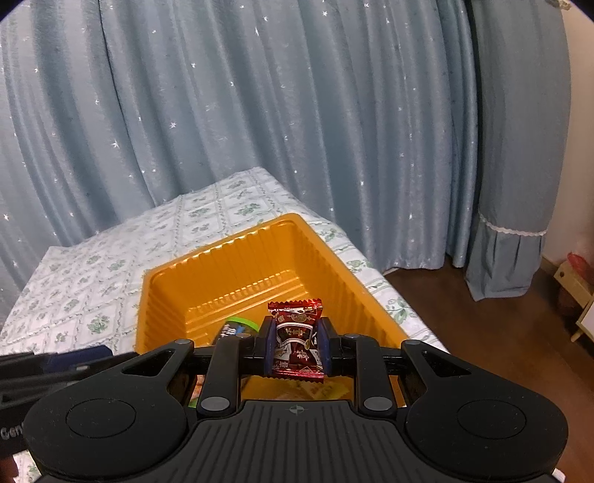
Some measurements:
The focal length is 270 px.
Q1. Is point 243,201 at a shallower depth than point 492,128?
A1. Yes.

Q2. Say the depth of point 245,227.
A2. 47.9 cm.

Q3. Distance, point 219,61 to point 492,128?
A3. 93.8 cm.

Q4. From this vantage point, how far off is point 422,57?
A4. 75.7 cm.

Q5. I want to know how far point 244,67 is from the camera.
A5. 65.7 cm.

Q6. distance from camera to point 341,21?
A6. 59.7 cm.

Q7. Compute the depth of point 219,61 in camera coordinates.
A7. 58.6 cm.

